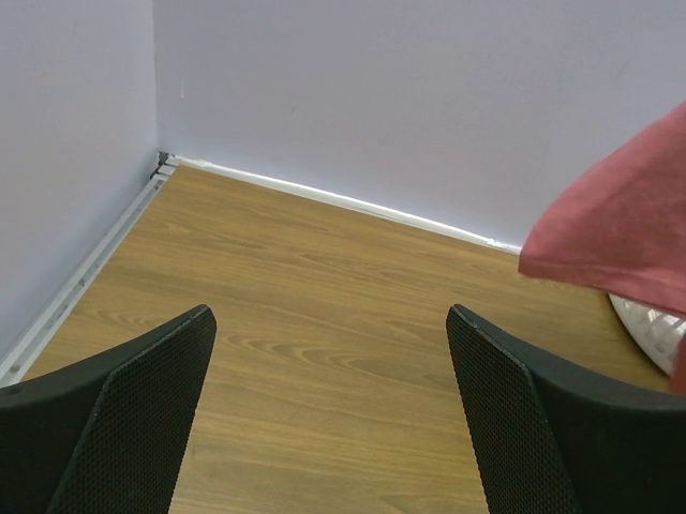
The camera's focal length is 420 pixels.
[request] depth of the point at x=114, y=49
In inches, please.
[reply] 19.9 inches
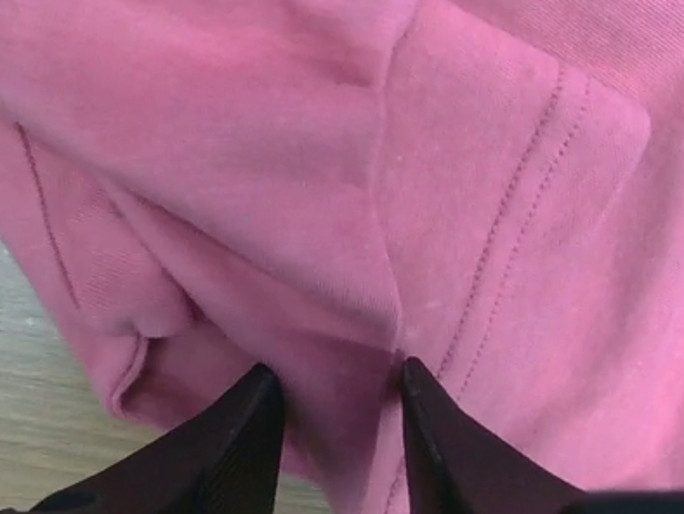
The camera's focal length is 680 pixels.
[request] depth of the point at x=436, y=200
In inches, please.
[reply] 5.8 inches
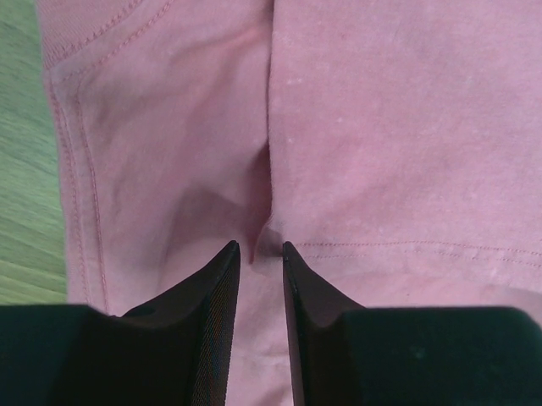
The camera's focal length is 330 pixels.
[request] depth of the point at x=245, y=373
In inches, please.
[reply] 7.5 inches
